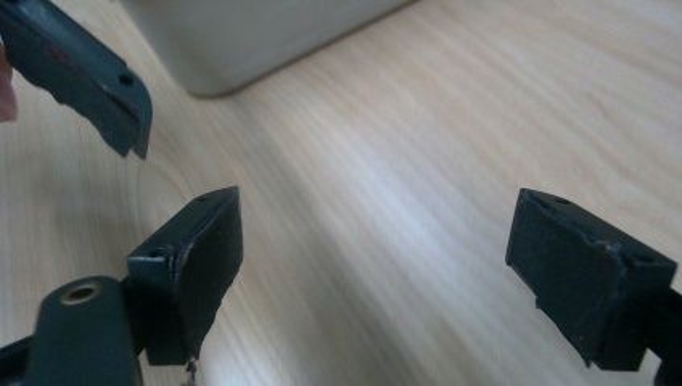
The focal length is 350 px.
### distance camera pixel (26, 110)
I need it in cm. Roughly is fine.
23

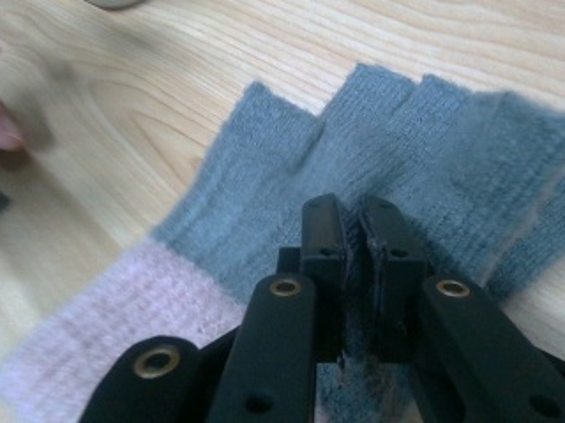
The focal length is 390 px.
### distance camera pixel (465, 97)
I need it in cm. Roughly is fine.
12

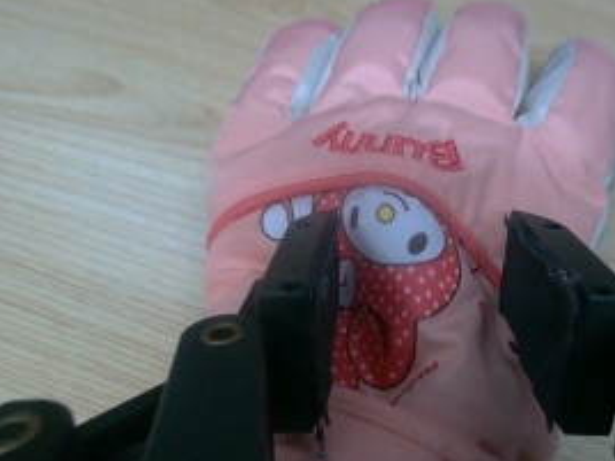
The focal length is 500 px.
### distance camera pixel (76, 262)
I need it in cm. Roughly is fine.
15

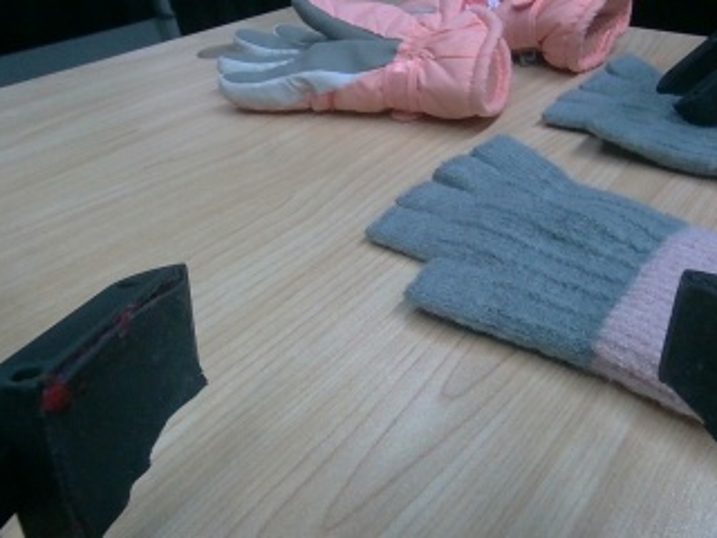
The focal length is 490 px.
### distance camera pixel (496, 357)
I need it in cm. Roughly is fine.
16

